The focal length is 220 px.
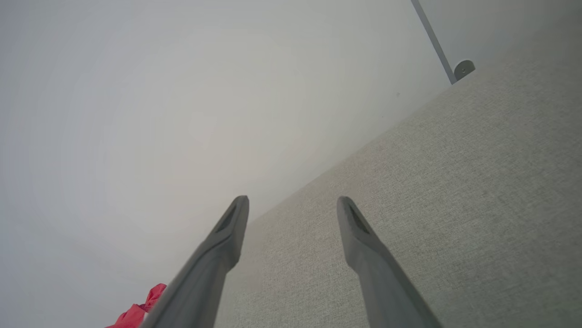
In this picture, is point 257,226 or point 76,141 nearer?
point 257,226

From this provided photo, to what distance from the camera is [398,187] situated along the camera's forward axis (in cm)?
24.9

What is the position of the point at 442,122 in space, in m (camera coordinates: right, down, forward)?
(0.185, -0.071, 0.273)

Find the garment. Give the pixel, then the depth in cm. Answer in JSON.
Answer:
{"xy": [137, 312], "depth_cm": 48.3}

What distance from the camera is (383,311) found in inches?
2.48

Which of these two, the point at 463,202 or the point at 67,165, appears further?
the point at 67,165

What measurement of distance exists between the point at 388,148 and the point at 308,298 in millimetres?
223

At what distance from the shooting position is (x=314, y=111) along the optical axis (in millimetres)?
528

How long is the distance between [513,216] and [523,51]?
0.791 ft

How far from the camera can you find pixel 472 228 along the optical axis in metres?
0.169

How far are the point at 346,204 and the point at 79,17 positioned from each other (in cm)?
71.3

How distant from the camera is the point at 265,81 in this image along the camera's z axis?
1.647ft

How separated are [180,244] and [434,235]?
826mm

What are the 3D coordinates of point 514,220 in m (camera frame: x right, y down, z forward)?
(0.157, 0.029, 0.152)

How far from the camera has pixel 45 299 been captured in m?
0.751

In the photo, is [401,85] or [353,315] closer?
[353,315]

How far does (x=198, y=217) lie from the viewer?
0.730m

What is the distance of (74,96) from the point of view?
54.5cm
